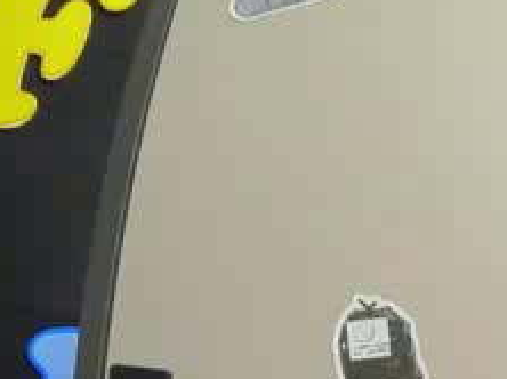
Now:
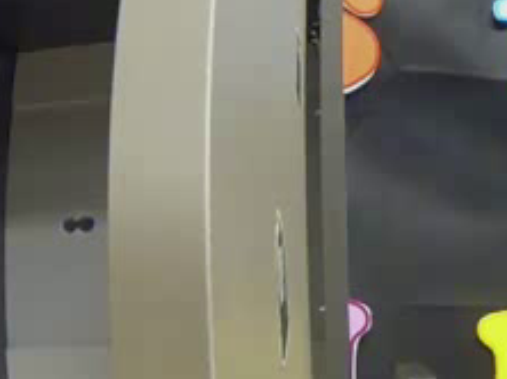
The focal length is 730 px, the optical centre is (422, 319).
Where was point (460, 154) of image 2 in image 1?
out of view
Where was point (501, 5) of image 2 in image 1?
out of view
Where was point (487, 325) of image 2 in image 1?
out of view
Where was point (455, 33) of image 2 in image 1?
out of view
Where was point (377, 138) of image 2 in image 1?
out of view
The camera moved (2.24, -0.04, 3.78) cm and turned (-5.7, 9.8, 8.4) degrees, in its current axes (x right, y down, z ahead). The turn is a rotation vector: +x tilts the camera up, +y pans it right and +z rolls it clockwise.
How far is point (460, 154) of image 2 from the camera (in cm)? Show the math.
Same point in image 1: out of view, so can't triangulate
Depth by eye ≈ 110.3 cm
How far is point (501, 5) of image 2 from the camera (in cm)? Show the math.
Same point in image 1: out of view, so can't triangulate
Depth by eye ≈ 112.8 cm
